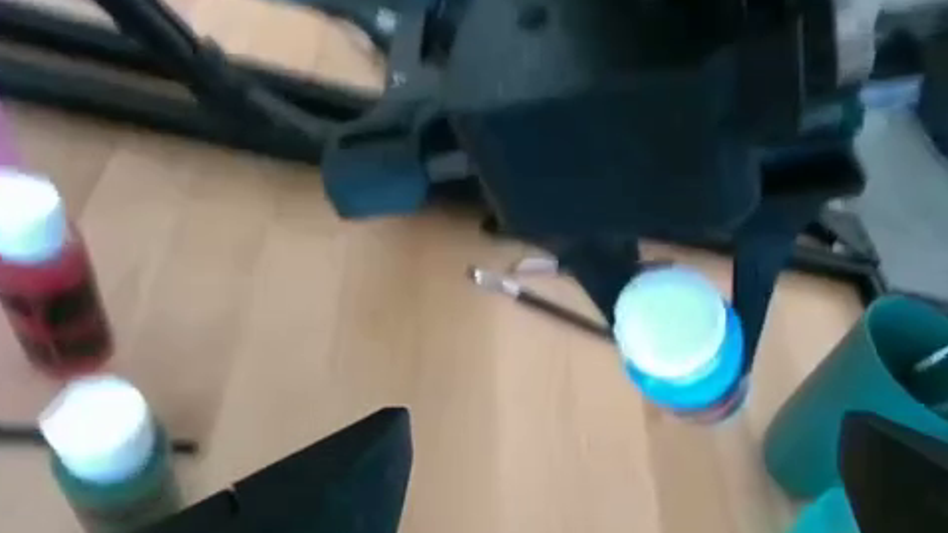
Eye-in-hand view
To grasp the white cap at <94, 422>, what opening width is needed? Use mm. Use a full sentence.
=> The breadth of the white cap at <94, 422> is about 34 millimeters.
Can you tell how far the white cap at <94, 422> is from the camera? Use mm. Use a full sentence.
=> The z-distance from the camera to the white cap at <94, 422> is 199 millimeters.
